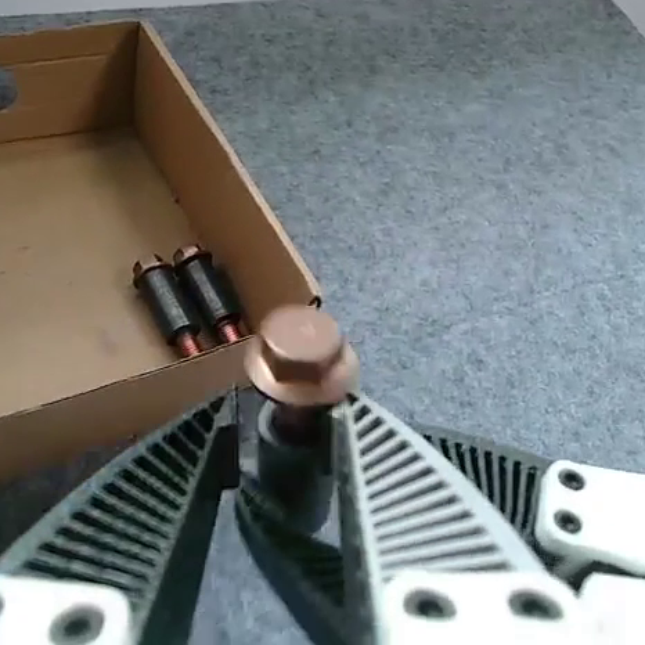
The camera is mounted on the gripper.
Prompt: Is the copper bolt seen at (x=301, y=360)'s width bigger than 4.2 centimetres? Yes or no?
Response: No

